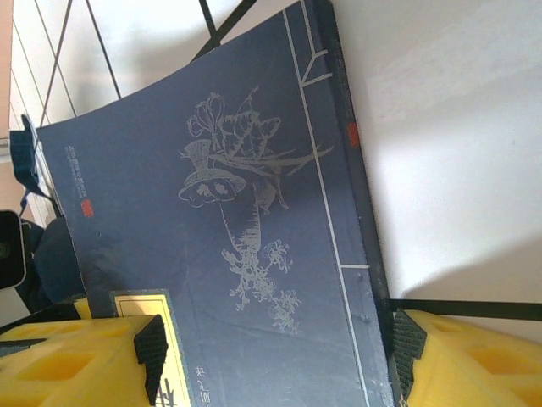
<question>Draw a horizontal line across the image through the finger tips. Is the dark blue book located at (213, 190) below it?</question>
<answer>no</answer>
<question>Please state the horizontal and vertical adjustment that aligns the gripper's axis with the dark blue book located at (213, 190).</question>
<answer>left: 2.2 cm and up: 2.7 cm</answer>
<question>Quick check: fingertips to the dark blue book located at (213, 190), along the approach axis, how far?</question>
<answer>3.7 cm</answer>
